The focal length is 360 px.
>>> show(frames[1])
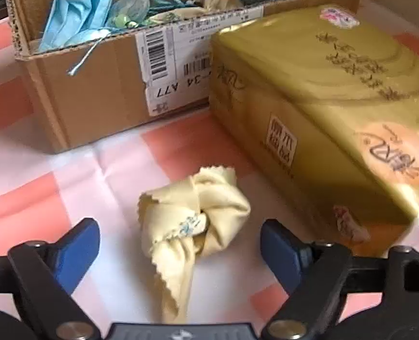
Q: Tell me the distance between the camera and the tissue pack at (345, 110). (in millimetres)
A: 133
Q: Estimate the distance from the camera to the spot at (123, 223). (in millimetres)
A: 172
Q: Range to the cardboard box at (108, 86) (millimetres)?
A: 175
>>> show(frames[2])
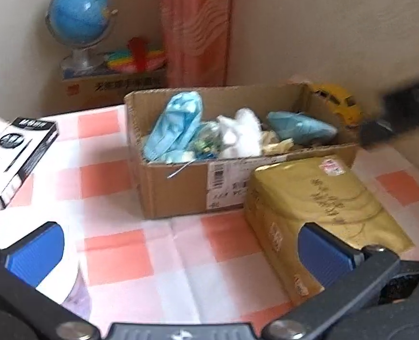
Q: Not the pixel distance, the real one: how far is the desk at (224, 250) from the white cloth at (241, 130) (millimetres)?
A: 112
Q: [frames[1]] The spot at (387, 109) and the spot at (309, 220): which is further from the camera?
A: spot at (309, 220)
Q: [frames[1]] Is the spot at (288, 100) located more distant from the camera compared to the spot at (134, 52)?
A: No.
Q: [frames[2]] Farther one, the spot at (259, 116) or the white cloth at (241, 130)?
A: spot at (259, 116)
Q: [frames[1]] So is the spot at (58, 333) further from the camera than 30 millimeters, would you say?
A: Yes.
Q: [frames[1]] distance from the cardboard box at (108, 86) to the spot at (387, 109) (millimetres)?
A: 133
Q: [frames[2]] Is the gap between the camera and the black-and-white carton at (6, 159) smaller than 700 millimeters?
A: Yes.
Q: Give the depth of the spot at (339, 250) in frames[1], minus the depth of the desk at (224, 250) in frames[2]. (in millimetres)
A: -219
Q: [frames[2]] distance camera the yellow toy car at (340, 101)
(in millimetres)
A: 497
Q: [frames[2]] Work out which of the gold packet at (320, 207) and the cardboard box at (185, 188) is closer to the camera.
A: gold packet
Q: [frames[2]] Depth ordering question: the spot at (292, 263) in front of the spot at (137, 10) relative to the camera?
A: Yes.
